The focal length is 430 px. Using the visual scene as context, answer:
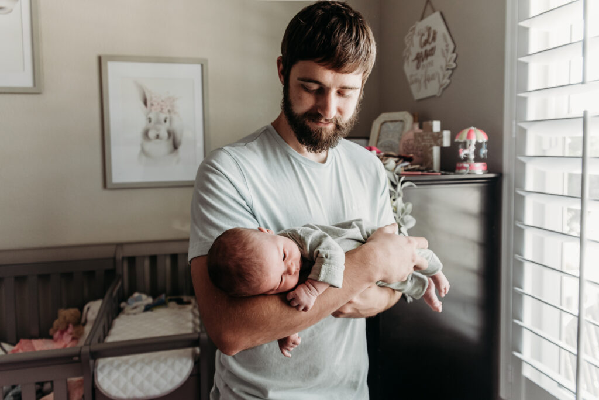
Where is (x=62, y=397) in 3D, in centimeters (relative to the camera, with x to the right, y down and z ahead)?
(-97, 81, 176)

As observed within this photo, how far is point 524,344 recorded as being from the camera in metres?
1.69

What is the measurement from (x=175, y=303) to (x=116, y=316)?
330 millimetres

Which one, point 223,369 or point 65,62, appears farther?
point 65,62

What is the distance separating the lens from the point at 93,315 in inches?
94.6

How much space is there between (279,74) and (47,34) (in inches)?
79.4

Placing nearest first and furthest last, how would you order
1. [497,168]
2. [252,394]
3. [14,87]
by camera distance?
[252,394], [497,168], [14,87]

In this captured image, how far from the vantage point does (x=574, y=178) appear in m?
1.53

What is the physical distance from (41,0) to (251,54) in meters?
1.21

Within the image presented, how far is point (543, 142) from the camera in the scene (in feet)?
5.30

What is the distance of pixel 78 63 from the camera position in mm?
2510

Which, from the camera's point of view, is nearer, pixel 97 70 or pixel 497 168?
pixel 497 168

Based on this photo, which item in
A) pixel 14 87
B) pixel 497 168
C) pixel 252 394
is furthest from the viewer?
pixel 14 87

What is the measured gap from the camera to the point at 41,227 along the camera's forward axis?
8.27 ft

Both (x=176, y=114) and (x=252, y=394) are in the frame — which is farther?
(x=176, y=114)

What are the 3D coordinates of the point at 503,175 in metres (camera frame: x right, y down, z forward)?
(0.82, -0.10, 1.73)

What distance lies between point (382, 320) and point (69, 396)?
4.60 feet

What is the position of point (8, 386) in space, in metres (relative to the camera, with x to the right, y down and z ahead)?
(-1.34, 0.86, 1.98)

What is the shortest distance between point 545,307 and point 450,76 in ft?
3.63

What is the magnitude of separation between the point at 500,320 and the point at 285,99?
135 centimetres

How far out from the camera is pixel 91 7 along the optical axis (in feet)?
8.21

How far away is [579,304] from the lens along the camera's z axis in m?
1.25

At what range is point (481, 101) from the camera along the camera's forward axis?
6.07ft
